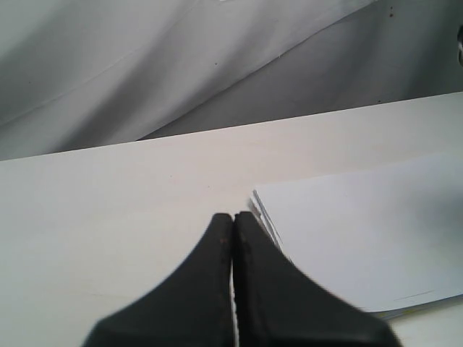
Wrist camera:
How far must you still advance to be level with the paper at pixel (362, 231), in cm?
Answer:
Around 26cm forward.
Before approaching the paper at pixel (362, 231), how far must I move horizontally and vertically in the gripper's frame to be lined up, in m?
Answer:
Shift 0.15m to the right and 0.15m down.
